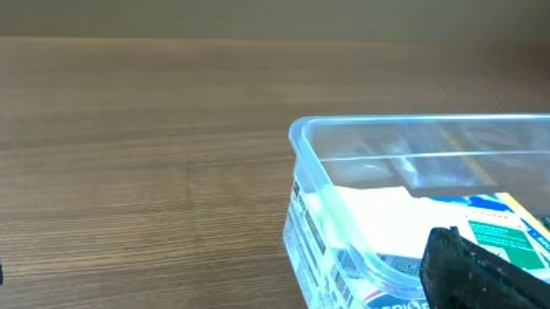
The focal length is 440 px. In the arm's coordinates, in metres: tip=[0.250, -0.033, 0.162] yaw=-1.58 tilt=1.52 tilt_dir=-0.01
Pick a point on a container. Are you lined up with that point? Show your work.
Container: pixel (543, 157)
Going straight down, the gripper lands: below the image
Gap right in the image ≈ 0.268 m
Gap up in the image ≈ 0.205 m
Image right, in the arm's axes = (cos(yaw), sin(yaw)) = (cos(-1.58), sin(-1.58)) = (-0.009, -1.000)
Image up, in the arm's axes = (-sin(yaw), cos(yaw)) = (1.000, -0.009)
Move = gap right × image right + gap up × image up = 0.268 × (-0.009, -1.000) + 0.205 × (1.000, -0.009) = (0.203, -0.270) m
New position = tip + move = (0.250, -0.033) + (0.203, -0.270) = (0.453, -0.303) m
Distance to move = √(0.203² + (-0.270)²) = 0.338 m
Lined up (within 0.02 m)? 0.338 ≥ 0.02, so no
